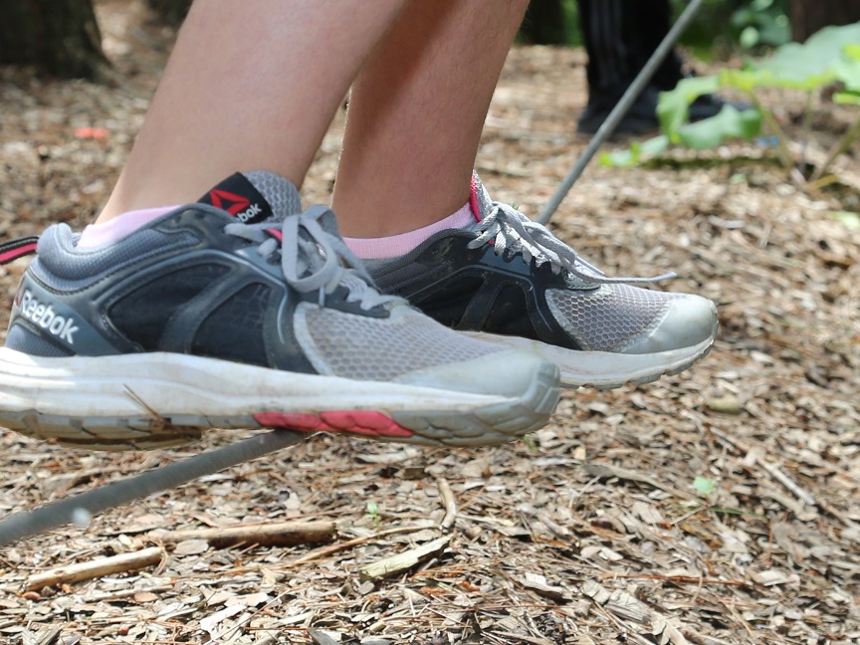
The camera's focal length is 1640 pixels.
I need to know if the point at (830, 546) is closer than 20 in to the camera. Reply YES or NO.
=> NO.
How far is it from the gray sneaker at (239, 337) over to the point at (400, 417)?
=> 3.2 in.
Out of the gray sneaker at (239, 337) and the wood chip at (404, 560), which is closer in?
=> The gray sneaker.
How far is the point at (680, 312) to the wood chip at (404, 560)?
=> 8.0 in.
